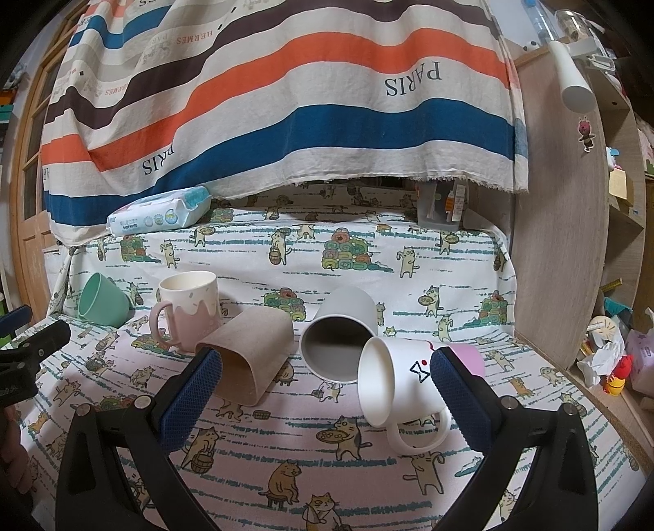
Say the depth of pixel (332, 197).
Answer: around 50.3 centimetres
What's the distance from my viewpoint to pixel (327, 432)?
Answer: around 18.8 centimetres
Are the camera and pixel (314, 463) separated by more than 10 centimetres? (Y/N)
Answer: Y
Checking: how far is pixel (345, 368) from pixel (314, 463)?
Answer: around 12.7 centimetres
i need the depth for pixel (285, 95)
Answer: around 30.5 centimetres
Tell me the distance from the camera to pixel (248, 360).
Answer: around 19.7 centimetres
Estimate depth: pixel (390, 420).
Answer: around 16.4 centimetres
